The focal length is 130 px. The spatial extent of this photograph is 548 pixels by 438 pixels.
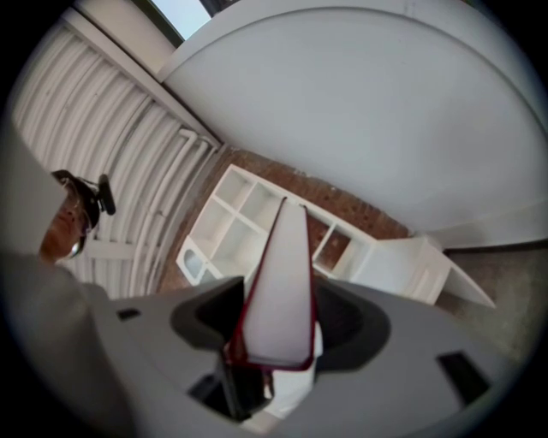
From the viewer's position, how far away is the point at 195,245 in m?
0.911

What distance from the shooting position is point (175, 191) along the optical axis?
1.207m

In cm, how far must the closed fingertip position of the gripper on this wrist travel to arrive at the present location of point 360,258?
74.2

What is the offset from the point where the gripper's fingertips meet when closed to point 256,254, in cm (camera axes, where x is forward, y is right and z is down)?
(91.3, -15.7, 24.7)

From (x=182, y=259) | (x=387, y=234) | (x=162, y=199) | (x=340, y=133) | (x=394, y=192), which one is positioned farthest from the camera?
(x=162, y=199)

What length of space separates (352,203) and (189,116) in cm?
184.0

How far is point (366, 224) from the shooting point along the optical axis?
868 millimetres

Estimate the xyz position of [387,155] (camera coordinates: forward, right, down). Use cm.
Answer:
(44.4, 50.6, -28.6)

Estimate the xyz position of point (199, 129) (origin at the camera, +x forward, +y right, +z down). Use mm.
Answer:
(1201, -910, -1039)

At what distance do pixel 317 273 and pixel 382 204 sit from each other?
0.707 metres

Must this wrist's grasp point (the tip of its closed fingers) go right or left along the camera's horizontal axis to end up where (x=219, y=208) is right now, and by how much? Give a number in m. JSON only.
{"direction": "left", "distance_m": 0.493}

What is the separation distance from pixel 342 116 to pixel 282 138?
0.482 m

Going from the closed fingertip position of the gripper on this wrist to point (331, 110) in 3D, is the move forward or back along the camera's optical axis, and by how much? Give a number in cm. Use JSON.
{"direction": "forward", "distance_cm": 32.1}

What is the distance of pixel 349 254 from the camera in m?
0.792

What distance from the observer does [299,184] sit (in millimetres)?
1095

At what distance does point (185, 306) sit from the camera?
1.70 inches

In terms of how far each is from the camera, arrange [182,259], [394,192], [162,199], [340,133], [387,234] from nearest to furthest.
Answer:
1. [340,133]
2. [394,192]
3. [387,234]
4. [182,259]
5. [162,199]

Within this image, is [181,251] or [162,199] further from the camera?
[162,199]

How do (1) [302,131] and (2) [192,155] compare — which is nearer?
(1) [302,131]

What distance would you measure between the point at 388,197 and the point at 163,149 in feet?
7.355

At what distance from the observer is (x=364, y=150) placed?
0.518m

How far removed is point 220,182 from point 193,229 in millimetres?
453

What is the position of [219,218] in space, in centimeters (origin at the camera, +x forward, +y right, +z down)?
(112.9, -52.5, 0.7)

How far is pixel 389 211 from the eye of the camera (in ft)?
2.608

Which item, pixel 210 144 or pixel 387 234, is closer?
pixel 387 234

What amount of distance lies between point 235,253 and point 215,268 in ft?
0.894

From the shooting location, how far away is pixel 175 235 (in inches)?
57.79
